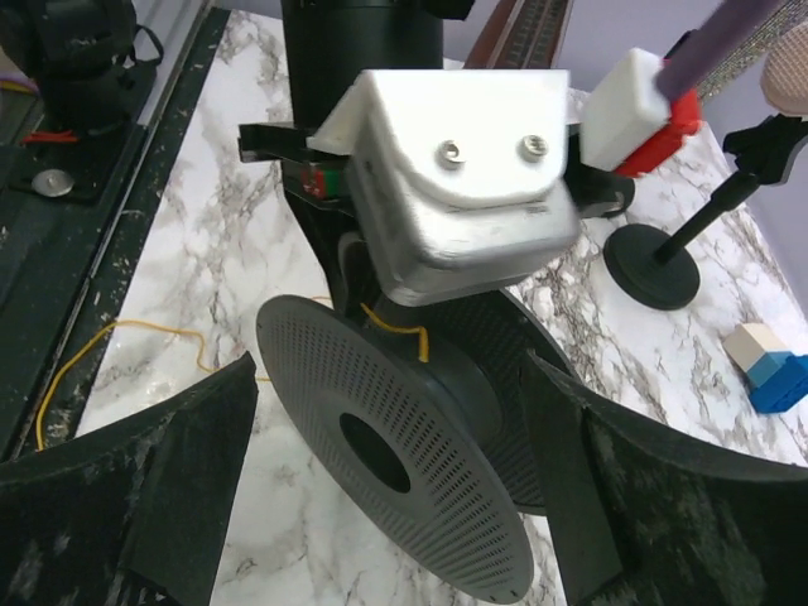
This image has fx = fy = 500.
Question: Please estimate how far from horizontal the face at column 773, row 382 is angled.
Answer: 87 degrees.

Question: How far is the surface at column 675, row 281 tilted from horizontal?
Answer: 6 degrees.

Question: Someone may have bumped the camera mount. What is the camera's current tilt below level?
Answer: 55 degrees.

